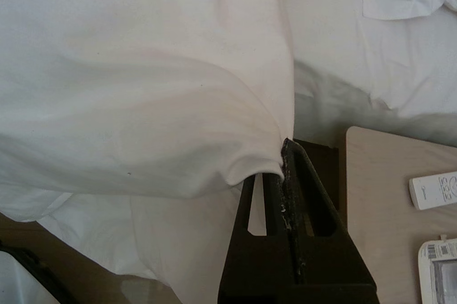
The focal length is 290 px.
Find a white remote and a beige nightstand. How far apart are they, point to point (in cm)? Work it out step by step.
White remote: pixel (442, 189), depth ≈ 46.3 cm
Beige nightstand: pixel (389, 158), depth ≈ 46.5 cm
Offset across the image ≈ 10.0 cm
Depth offset = 46.5 - 46.3 = 0.2 cm
Distance = √(offset across the image² + depth offset²) = √(10.0² + 0.2²) = 10.0 cm
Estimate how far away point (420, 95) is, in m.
0.448
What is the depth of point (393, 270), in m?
0.415
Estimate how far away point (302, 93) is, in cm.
43.7
